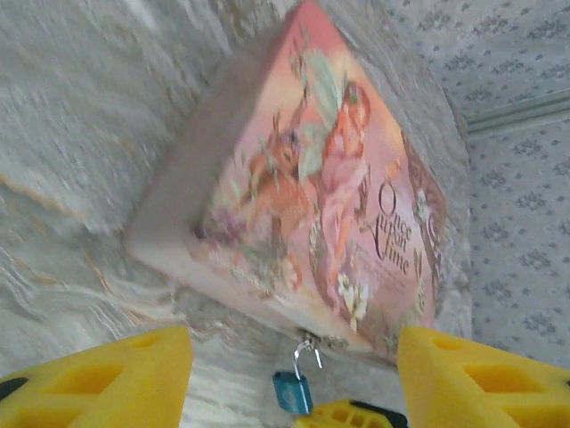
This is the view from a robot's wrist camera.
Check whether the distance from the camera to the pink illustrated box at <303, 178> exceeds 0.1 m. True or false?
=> True
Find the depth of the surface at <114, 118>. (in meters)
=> Roughly 0.204 m
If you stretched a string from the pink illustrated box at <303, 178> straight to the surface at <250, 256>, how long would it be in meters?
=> Roughly 0.057 m
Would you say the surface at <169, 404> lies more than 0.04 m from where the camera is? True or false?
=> True
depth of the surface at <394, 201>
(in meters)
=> Roughly 0.272 m
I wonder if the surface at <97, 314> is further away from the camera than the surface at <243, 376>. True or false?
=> False
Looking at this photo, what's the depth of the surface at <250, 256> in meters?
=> Roughly 0.158 m
